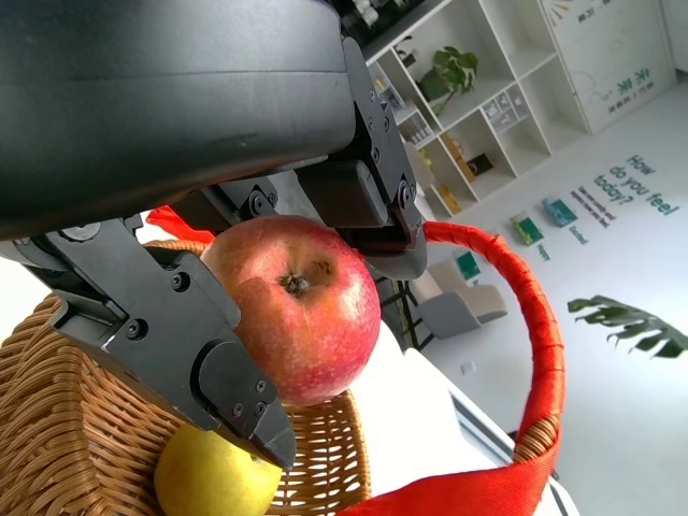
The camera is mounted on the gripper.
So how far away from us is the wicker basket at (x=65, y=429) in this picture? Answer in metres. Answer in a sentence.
The depth of the wicker basket at (x=65, y=429) is 0.14m.

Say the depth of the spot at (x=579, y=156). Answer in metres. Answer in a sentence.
The spot at (x=579, y=156) has a depth from the camera of 3.42m.

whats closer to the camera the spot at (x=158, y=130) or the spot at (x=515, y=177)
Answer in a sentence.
Of the two, the spot at (x=158, y=130) and the spot at (x=515, y=177), the one nearest the camera is the spot at (x=158, y=130).

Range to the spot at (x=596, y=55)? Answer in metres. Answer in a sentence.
The depth of the spot at (x=596, y=55) is 3.16m.

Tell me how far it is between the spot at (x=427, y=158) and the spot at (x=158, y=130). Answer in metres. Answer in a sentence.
The distance of the spot at (x=427, y=158) from the spot at (x=158, y=130) is about 3.84m.

